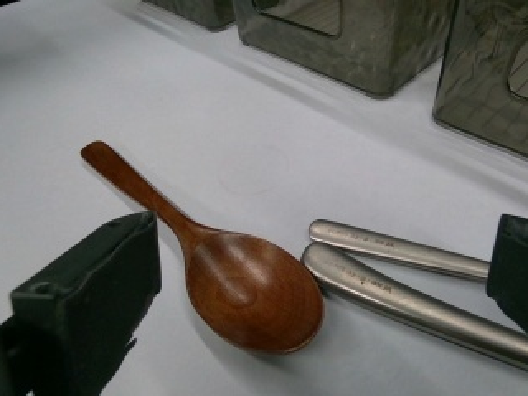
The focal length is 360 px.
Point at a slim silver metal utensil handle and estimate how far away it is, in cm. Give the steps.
Location: (344, 276)
Endpoints: (426, 331), (440, 301)
Size in pixels = sqrt((440 - 426)^2 + (331 - 301)^2) = 33 px
Real size: about 1.3 cm
Depth = focal length * real size / size in pixels = 360 * 1.3 / 33 = 14.2 cm
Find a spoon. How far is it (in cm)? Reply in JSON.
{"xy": [254, 292], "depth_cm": 12.6}
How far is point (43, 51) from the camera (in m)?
0.341
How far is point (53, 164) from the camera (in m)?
0.223
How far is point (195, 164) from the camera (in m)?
0.206
